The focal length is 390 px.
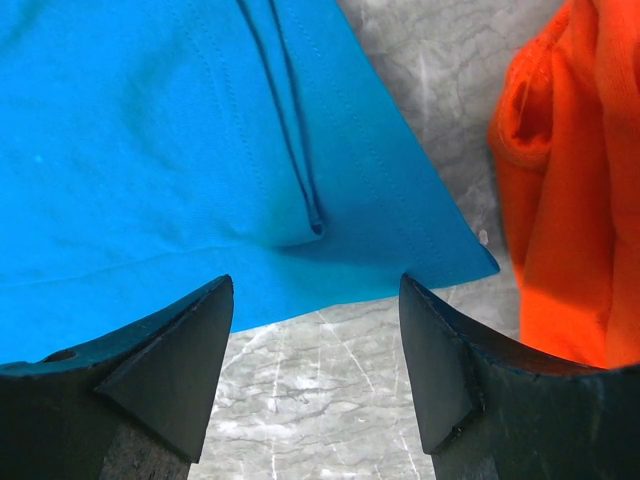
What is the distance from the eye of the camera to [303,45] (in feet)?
0.442

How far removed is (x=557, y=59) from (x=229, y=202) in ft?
0.409

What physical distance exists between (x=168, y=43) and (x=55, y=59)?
0.050m

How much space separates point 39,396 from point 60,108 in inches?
6.00

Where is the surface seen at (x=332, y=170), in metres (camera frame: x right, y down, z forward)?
(0.002, -0.026, 0.153)

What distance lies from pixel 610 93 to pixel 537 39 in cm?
3.2

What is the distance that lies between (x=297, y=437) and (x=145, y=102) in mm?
199

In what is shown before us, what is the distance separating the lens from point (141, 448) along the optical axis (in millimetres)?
78

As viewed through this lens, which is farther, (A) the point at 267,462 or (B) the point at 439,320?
(A) the point at 267,462

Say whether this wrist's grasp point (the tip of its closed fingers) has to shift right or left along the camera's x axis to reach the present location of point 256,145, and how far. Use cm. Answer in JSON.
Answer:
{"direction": "left", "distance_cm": 2.2}

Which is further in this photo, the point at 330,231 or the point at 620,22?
the point at 330,231

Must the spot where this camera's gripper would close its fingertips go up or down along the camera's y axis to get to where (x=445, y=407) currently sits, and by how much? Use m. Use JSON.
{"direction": "down", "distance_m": 0.020}

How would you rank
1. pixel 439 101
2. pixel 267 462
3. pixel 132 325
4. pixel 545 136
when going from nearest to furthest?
pixel 132 325 → pixel 545 136 → pixel 439 101 → pixel 267 462

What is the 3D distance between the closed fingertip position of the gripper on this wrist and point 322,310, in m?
0.041

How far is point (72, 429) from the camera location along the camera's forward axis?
0.059m

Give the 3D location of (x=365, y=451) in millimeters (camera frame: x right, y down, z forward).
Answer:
(22, 126, 230)

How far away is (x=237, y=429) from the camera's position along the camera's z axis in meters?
0.243

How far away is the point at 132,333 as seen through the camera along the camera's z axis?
0.090 m

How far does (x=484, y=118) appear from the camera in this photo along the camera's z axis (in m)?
0.138

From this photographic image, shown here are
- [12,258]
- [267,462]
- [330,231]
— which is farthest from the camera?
[267,462]

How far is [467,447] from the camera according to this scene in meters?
0.076

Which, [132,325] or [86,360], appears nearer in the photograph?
[86,360]

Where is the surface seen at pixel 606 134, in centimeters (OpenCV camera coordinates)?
(7.5, -2.8, 10.5)

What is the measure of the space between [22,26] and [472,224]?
191mm

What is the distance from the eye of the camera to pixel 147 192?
0.171 m

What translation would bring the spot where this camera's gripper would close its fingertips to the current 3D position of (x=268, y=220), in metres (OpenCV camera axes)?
(-0.020, -0.026, 0.016)

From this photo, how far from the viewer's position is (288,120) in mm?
146
